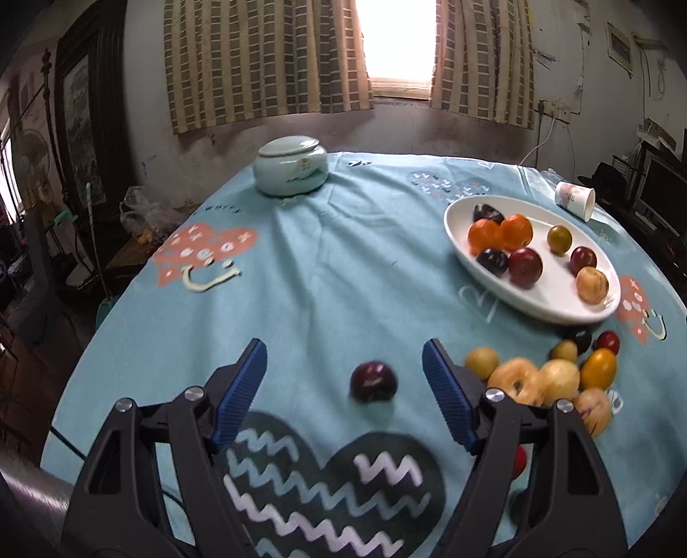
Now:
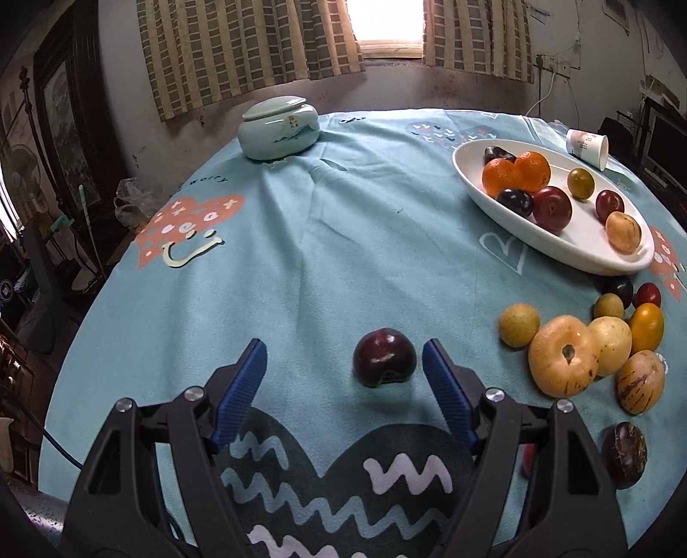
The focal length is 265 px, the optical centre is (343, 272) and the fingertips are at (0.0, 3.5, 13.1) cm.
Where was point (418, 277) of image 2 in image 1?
[404, 321]
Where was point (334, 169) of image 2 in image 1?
[340, 216]
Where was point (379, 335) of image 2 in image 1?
[371, 364]
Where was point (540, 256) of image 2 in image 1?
[508, 309]
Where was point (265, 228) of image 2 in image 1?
[278, 267]
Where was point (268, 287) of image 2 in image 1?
[281, 320]
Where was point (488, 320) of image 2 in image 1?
[457, 359]
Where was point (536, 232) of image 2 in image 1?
[505, 290]
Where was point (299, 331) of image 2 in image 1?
[308, 358]
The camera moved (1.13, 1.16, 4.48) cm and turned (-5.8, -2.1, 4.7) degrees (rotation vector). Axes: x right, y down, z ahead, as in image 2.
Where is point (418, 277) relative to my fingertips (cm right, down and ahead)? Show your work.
In image 1: (404, 321)
Lens distortion: too large to triangulate
Depth: about 17.5 cm
Right of the camera: about 5.1 cm
Down from the camera: about 0.3 cm
Offset = (right, down, depth) - fingertips = (5.1, 0.3, 17.5) - (0.0, 3.5, 13.1) = (5.1, -3.2, 4.4) cm
Is that point where the fingertips would close? no
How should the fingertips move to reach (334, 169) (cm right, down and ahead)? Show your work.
In image 1: (340, 216)
Lens distortion: too large to triangulate
Depth: about 30.4 cm
Right of the camera: about -1.1 cm
Down from the camera: about -12.4 cm
Offset = (right, down, depth) - fingertips = (-1.1, -12.4, 30.4) - (0.0, 3.5, 13.1) = (-1.1, -15.9, 17.3) cm
Is that point where the fingertips would close? no
